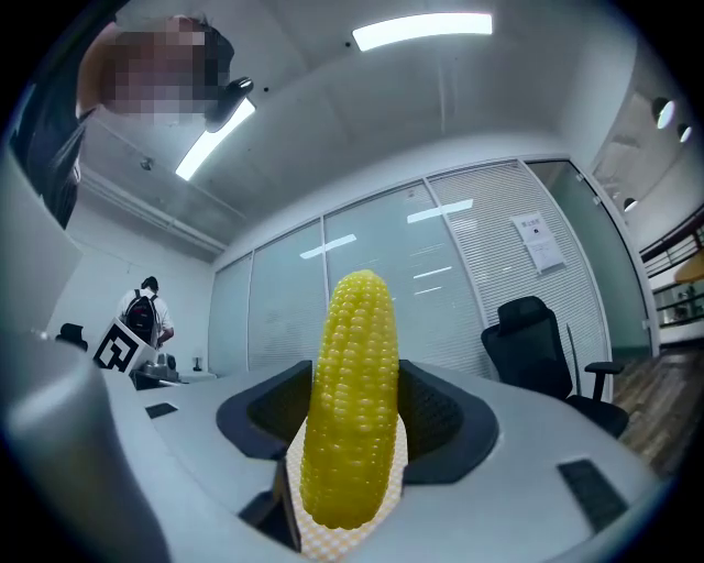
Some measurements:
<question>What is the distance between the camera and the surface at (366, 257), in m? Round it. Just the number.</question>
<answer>1.36</answer>
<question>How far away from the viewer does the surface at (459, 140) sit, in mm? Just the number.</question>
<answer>1351</answer>
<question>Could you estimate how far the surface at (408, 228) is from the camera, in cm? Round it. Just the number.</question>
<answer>129</answer>
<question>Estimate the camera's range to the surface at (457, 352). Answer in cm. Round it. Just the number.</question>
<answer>92</answer>
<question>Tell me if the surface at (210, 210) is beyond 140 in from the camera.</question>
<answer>No.</answer>
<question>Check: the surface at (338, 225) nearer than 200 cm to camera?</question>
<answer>Yes.</answer>
